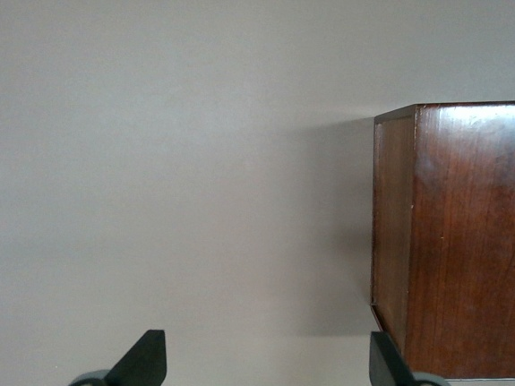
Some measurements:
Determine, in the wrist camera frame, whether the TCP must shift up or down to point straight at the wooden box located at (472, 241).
up
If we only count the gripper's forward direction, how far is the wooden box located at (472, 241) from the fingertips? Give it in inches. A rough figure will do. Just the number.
10
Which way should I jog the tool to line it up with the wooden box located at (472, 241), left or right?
right
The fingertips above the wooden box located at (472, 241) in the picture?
no
